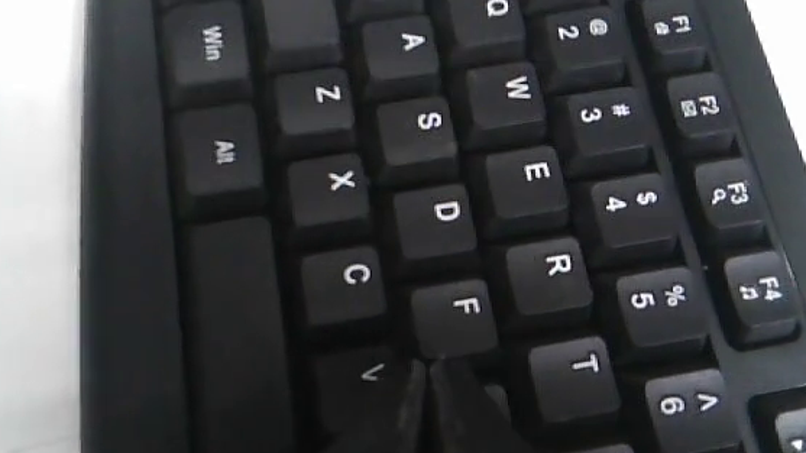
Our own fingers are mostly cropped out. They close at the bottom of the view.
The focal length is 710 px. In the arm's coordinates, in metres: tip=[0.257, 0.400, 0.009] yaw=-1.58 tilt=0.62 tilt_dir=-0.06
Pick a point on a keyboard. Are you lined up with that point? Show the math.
Keyboard: at (502, 151)
Going straight down, the gripper lands at: (424, 449)
Offset right in the picture ≈ 0.015 m
Offset up in the picture ≈ 0.058 m
Picture right, in the arm's axes = (cos(yaw), sin(yaw)) = (cos(-1.58), sin(-1.58)) = (-0.009, -1.000)
Picture up, in the arm's axes = (-sin(yaw), cos(yaw)) = (1.000, -0.009)
Move = offset right * picture right + offset up * picture up = 0.015 * (-0.009, -1.000) + 0.058 * (1.000, -0.009) = (0.058, -0.016) m
Target = tip + move = (0.257, 0.400) + (0.058, -0.016) = (0.315, 0.384) m
Length of the move = sqrt(0.058^2 + (-0.016)^2) = 0.060 m
Lined up (within 0.02 m)? 0.060 >= 0.02, so no
